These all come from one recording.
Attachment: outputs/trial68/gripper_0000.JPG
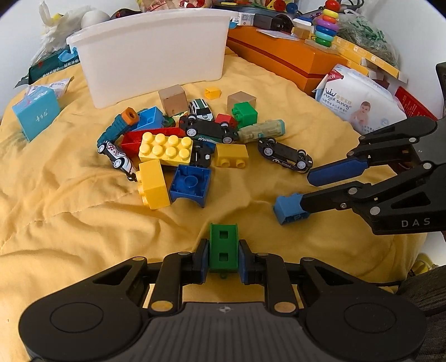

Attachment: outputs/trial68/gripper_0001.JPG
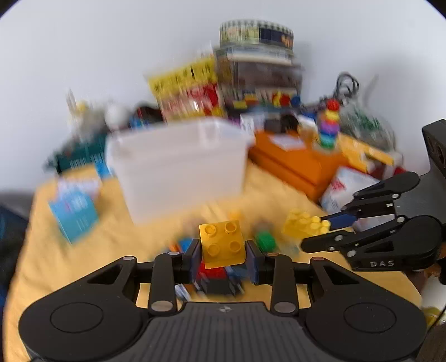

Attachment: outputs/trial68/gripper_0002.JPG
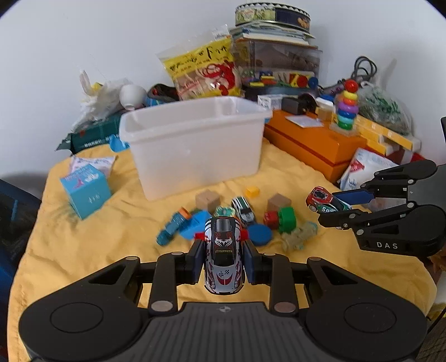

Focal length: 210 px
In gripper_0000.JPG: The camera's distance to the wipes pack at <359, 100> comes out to 26.3 cm.
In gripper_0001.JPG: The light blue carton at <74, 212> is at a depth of 31.1 cm.
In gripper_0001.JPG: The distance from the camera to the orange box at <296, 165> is 46.4 cm.
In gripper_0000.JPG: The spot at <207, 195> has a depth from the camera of 19.3 cm.
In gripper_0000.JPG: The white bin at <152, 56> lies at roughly 25.1 cm from the camera.
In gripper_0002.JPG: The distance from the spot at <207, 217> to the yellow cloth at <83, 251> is 20.3 cm.
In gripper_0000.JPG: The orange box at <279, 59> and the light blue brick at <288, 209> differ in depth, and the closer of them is the light blue brick.
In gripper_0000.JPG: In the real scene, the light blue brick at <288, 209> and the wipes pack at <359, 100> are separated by 25.8 cm, point to point.
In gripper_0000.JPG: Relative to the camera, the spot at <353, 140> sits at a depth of 25.9 cm.
